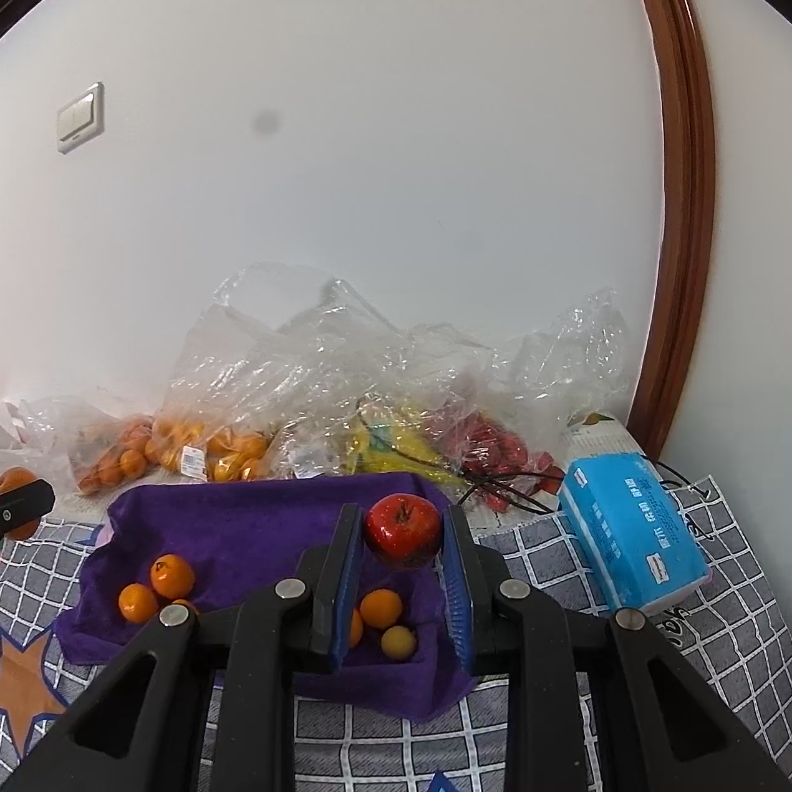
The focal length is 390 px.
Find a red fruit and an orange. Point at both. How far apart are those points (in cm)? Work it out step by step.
Red fruit: at (403, 530), depth ≈ 10.6 cm
Orange: at (171, 575), depth ≈ 28.4 cm
Difference in the image plane ≈ 24.0 cm
Depth difference = 28.4 − 10.6 = 17.8 cm
Straight-line distance = √(difference in the image plane² + depth difference²) = √(24.0² + 17.8²) = 29.9 cm
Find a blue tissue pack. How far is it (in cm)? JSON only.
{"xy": [645, 559], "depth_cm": 24.5}
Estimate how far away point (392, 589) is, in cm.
30.6
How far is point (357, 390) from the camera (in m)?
0.41
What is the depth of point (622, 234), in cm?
40.4
